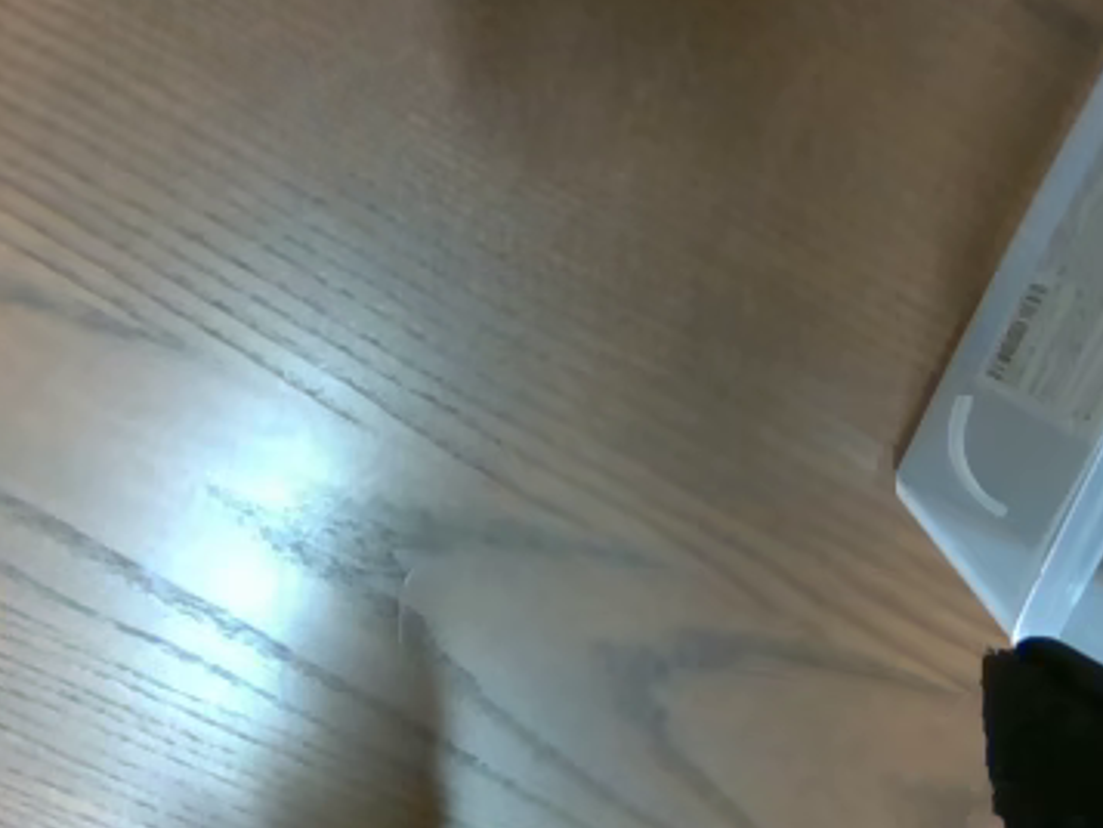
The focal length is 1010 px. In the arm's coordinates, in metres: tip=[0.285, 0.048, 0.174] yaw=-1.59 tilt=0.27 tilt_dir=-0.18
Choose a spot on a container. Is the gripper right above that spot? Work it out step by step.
Container: at (1101, 443)
Going straight down, the gripper lands at: (474, 330)
Gap right in the picture ≈ 0.119 m
Gap up in the picture ≈ -0.004 m
Picture right, in the arm's axes = (cos(yaw), sin(yaw)) = (cos(-1.59), sin(-1.59)) = (-0.019, -1.000)
Picture up, in the arm's axes = (-sin(yaw), cos(yaw)) = (1.000, -0.019)
Move = gap right * picture right + gap up * picture up = 0.119 * (-0.019, -1.000) + (-0.004) * (1.000, -0.019) = (-0.006, -0.119) m
Goal = tip + move = (0.285, 0.048) + (-0.006, -0.119) = (0.279, -0.071) m
Distance to move = sqrt((-0.006)^2 + (-0.119)^2) = 0.119 m
Lined up (within 0.02 m)? 0.119 >= 0.02, so no
